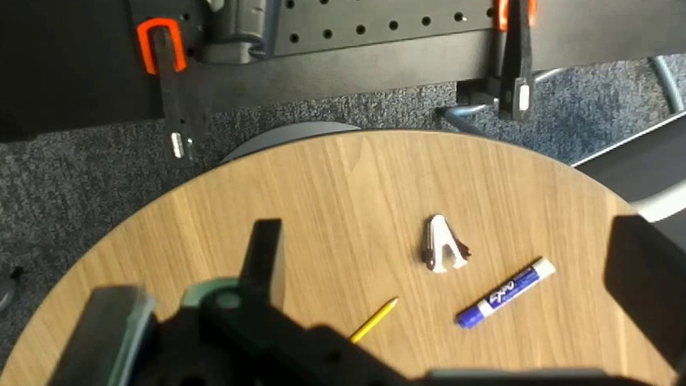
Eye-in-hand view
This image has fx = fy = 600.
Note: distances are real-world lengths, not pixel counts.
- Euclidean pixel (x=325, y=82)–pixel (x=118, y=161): 974mm
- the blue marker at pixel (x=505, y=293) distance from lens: 695mm
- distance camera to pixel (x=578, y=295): 721mm
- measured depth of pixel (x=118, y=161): 1319mm
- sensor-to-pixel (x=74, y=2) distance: 428mm
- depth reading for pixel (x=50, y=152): 1293mm
